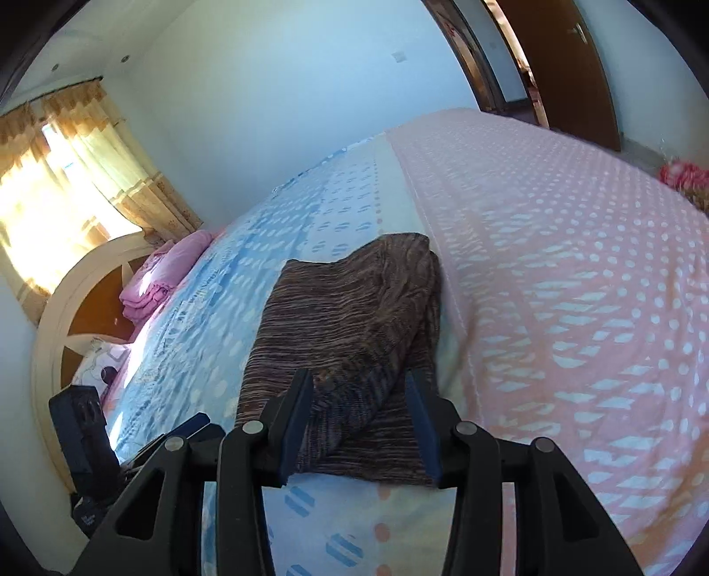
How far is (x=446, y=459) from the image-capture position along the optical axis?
0.066 meters

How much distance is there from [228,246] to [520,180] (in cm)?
95.2

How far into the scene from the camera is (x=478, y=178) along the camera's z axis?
1.246 feet

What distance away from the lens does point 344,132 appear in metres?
1.855

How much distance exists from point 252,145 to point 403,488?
2485 mm

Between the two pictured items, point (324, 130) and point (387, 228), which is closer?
point (387, 228)

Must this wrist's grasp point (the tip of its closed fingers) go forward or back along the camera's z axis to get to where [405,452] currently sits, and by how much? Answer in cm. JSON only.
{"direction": "forward", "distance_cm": 3.7}

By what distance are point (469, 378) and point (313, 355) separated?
0.142 m

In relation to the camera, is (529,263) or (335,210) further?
(335,210)

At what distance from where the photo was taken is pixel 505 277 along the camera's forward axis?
0.737 ft

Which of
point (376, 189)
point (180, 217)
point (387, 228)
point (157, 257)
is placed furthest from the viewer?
point (180, 217)

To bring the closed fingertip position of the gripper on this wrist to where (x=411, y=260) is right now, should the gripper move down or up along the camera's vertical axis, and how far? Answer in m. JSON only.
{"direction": "up", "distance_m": 0.080}

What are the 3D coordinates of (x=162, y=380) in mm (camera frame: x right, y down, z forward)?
(-434, 167, 477)

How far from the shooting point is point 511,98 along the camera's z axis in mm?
2443

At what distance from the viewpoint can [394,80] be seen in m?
1.541

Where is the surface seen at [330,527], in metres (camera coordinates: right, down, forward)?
(-0.019, 0.162, 0.150)

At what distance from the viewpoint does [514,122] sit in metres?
0.516

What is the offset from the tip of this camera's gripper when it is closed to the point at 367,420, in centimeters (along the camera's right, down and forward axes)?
(0.7, 4.9, 6.2)

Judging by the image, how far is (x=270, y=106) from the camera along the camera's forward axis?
1.690m

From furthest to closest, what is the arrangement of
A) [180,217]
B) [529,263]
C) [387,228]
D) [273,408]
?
1. [180,217]
2. [387,228]
3. [529,263]
4. [273,408]

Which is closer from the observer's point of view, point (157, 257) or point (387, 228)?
point (387, 228)

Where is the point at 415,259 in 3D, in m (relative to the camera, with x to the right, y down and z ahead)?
(0.057, -0.044, 0.254)

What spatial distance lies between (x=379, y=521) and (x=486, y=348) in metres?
0.149

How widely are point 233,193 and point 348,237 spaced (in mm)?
2285

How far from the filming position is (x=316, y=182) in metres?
0.936

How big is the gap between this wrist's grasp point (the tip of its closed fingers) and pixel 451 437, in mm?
63

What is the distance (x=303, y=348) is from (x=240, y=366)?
14.7 centimetres
